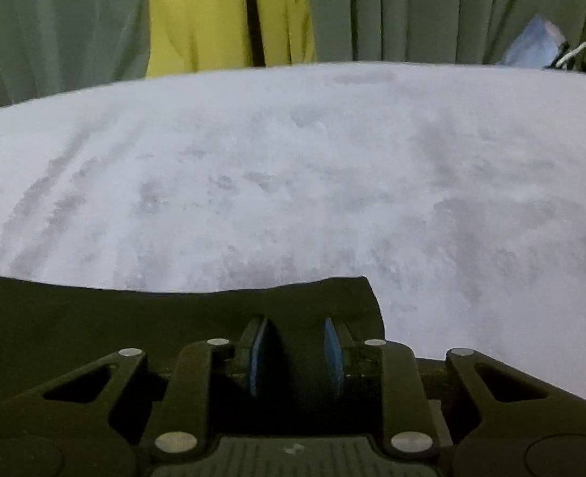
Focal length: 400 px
Distance (the spot at pixel (79, 205), the pants at (75, 313)):
11.8 centimeters
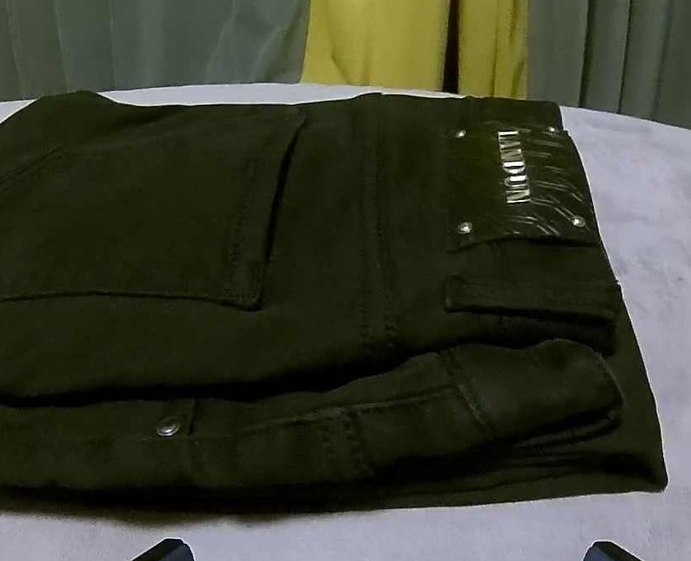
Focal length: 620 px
Distance (the spot at pixel (43, 289), the spot at pixel (346, 341)):
12.0 centimeters
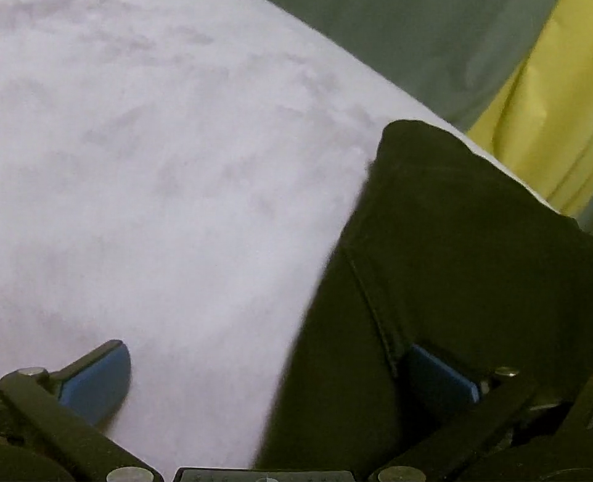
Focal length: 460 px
Distance (the pale lilac bed cover at (48, 121), the spot at pixel (579, 16)):
104.3 centimeters
